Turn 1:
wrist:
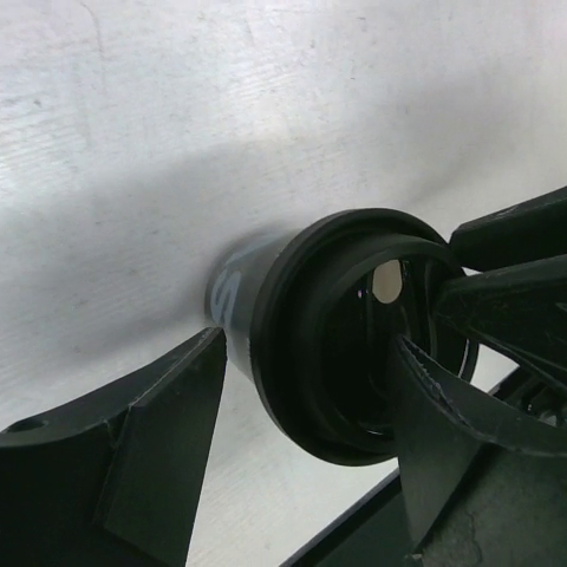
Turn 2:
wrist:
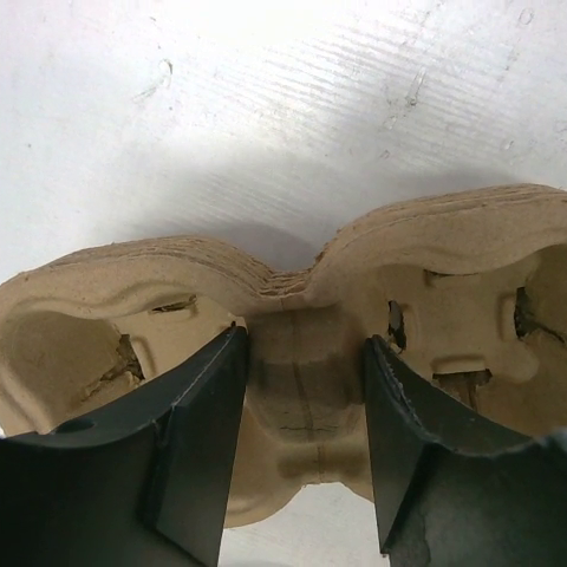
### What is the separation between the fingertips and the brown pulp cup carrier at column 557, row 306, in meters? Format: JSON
{"answer_m": 0.084}

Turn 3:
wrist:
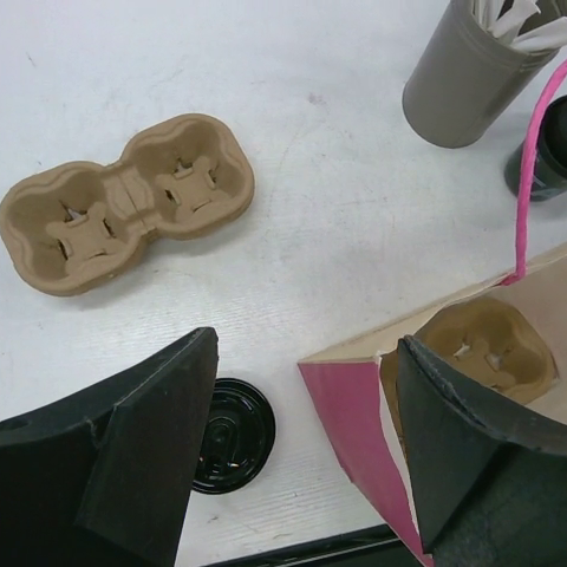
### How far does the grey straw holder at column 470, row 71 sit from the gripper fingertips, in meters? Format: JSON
{"answer_m": 0.363}

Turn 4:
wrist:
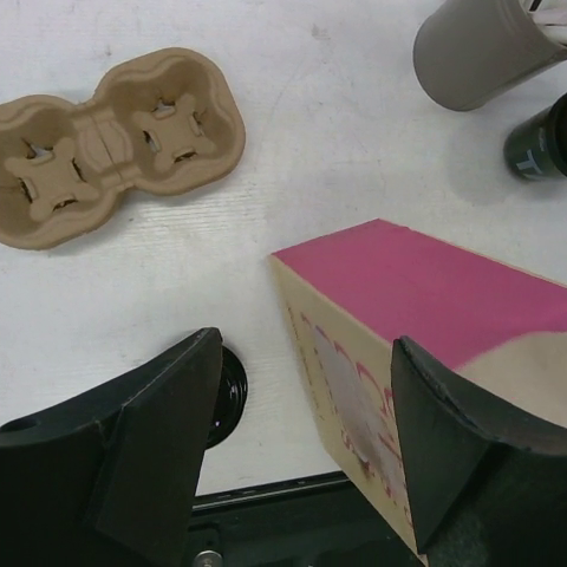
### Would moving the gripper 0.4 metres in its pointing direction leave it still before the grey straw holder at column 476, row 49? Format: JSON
{"answer": false}

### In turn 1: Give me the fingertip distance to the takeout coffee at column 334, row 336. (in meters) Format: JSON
{"answer_m": 0.012}

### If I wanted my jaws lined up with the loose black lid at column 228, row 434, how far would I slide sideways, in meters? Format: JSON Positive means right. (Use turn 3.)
{"right_m": -0.076}

